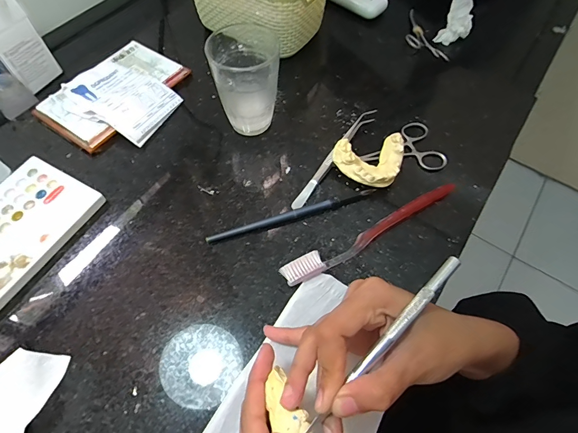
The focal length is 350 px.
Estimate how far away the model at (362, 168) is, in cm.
35.4
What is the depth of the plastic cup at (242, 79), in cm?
36.4
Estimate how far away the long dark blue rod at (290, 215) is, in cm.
33.6
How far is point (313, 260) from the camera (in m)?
0.321
